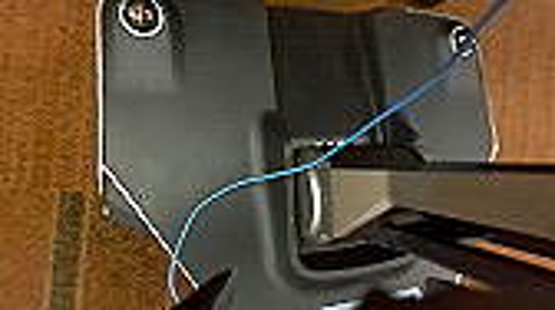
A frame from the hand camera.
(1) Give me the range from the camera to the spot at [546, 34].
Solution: 1046 mm
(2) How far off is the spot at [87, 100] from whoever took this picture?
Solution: 609 mm
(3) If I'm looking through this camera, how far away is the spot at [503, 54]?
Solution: 980 mm
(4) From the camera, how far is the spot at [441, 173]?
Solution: 212 mm
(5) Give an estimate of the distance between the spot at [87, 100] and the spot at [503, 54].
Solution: 1208 mm
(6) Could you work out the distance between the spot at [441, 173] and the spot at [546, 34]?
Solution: 1253 mm
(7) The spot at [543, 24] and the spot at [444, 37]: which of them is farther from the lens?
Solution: the spot at [543, 24]
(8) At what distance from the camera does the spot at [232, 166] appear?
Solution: 389 mm
